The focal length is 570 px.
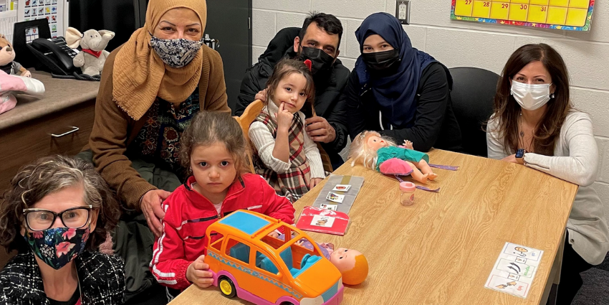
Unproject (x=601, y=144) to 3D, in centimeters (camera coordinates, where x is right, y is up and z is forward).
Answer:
(163, 4, 310)

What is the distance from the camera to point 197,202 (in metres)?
1.64

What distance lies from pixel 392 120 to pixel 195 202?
136cm

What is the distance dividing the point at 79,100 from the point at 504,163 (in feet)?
6.12

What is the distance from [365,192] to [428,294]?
0.66 metres

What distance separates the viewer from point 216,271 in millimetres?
1457

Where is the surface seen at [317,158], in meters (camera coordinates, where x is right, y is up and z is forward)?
(0.06, -0.03, 2.52)

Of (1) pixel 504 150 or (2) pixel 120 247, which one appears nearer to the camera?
(2) pixel 120 247

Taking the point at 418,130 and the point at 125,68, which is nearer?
the point at 125,68

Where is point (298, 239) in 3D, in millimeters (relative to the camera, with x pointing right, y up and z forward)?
(-15, -220, 1435)

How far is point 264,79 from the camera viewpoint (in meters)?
2.89

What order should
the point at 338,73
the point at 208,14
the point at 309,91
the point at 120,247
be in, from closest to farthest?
the point at 120,247, the point at 309,91, the point at 338,73, the point at 208,14

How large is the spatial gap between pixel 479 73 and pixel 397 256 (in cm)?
160

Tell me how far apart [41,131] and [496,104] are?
6.61 ft

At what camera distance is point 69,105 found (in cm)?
246

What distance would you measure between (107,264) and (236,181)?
1.43 feet

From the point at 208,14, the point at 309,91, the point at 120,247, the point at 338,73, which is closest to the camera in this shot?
the point at 120,247

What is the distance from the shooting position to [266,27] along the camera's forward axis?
3.81 m

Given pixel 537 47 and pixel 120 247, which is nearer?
pixel 120 247

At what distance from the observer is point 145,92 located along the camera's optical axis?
2.12 metres

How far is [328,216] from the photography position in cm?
186

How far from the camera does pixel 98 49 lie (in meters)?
2.83

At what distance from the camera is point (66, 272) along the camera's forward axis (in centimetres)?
156
